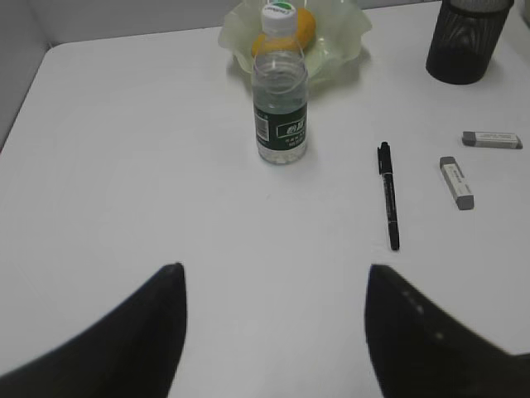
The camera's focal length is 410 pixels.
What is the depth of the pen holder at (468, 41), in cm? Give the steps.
Physical span ≈ 7.6 cm
Edges: (435, 28), (495, 46)
Span in the image = √((495 − 435)² + (46 − 28)²) = 63 px
Depth = focal length × physical span / span in the image = 410 × 7.6 / 63 = 49.5 cm
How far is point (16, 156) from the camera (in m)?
0.513
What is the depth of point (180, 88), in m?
0.586
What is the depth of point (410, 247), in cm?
39.7
